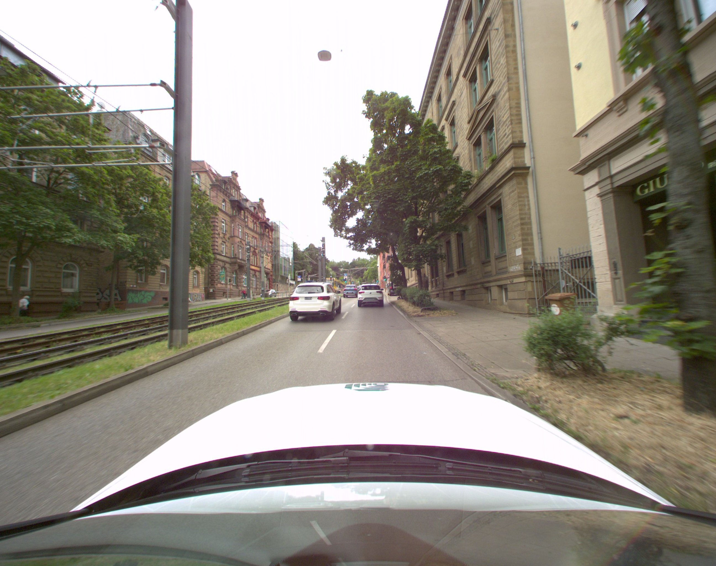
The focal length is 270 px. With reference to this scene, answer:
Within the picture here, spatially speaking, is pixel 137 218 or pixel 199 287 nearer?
pixel 137 218

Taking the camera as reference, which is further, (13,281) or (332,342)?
(13,281)

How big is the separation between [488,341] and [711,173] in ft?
15.3

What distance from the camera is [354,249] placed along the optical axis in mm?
20496

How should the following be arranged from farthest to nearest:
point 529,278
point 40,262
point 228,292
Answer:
point 228,292 → point 40,262 → point 529,278

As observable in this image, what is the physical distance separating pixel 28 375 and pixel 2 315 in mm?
20742

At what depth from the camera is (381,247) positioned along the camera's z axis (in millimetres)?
23966

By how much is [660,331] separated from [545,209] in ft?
28.2

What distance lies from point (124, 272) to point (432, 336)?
30899 millimetres

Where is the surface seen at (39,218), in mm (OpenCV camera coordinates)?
(-15990, -3084, 13244)

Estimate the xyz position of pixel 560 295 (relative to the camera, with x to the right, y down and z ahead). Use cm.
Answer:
(482, 35, 656)

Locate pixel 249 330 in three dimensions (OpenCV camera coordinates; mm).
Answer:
(-3740, 1581, 8791)

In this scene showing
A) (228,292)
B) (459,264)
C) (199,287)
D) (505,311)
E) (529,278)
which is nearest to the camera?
(529,278)

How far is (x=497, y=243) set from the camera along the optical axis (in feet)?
37.6

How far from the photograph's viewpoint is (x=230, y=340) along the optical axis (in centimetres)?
754

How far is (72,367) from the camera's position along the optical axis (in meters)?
5.05

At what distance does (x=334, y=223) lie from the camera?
17.4m

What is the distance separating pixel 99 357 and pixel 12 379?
1525 millimetres

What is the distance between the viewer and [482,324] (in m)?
8.66

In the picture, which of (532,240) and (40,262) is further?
(40,262)

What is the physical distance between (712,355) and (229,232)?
5140 cm

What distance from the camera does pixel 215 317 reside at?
44.2ft

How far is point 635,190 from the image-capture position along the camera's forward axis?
18.7ft
